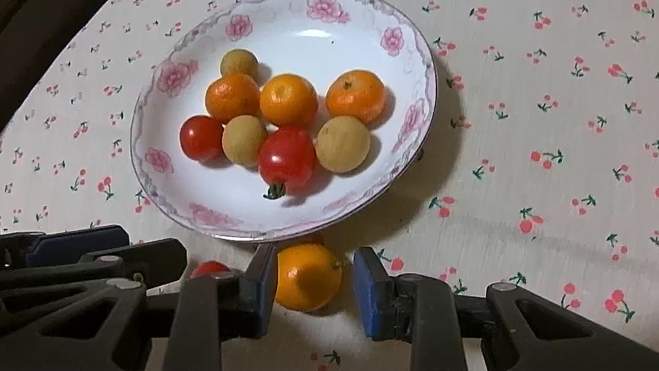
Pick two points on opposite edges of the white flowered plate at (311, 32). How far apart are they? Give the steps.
Real size ≈ 18.0 cm
Opposite edges: (138, 178), (428, 48)
Size in the image = √((428 - 138)² + (178 - 48)²) = 318 px
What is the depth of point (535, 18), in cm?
26.7
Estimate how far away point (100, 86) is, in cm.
33.4
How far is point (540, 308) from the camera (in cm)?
7.5
